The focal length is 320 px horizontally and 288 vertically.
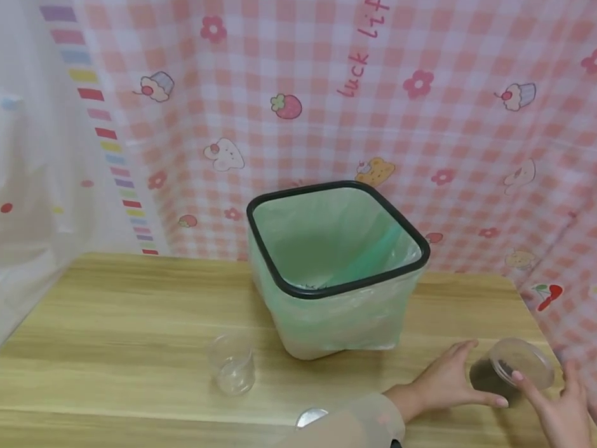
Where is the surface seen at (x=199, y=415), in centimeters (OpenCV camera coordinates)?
(-14.7, 31.7, 48.1)

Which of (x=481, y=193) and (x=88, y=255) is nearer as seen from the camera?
(x=481, y=193)

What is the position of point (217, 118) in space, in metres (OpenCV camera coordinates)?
(-0.126, -0.184, 0.502)

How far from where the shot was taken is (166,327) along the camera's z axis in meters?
0.607

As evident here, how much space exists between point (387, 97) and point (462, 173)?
201mm

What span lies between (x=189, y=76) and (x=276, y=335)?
19.73 inches

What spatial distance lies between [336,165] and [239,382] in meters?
0.437

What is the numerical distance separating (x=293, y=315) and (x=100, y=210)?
492 millimetres

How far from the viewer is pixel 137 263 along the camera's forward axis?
0.721 meters

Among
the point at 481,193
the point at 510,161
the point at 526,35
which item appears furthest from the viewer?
the point at 481,193

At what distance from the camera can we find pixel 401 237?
473 mm

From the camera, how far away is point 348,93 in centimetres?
44.0

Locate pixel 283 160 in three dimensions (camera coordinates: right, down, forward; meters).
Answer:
(-0.024, -0.119, 0.534)

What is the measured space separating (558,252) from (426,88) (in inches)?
16.86

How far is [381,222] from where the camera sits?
52.3cm

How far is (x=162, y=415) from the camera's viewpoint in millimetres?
479

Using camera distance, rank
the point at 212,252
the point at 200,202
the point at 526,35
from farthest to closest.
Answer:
the point at 212,252
the point at 200,202
the point at 526,35

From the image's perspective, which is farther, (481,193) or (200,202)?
(200,202)

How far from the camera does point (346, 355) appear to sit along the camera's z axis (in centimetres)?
59.1

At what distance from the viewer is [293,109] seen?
0.464 meters

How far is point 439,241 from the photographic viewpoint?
2.155 ft

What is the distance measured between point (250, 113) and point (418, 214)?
37.1 cm

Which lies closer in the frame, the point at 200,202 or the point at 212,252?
the point at 200,202
